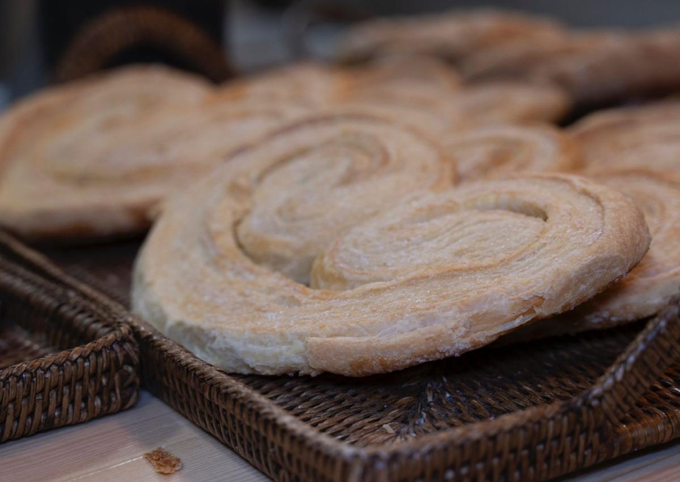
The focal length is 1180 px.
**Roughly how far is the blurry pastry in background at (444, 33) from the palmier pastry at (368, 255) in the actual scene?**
~239 mm.

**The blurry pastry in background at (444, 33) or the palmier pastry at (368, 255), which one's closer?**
The palmier pastry.

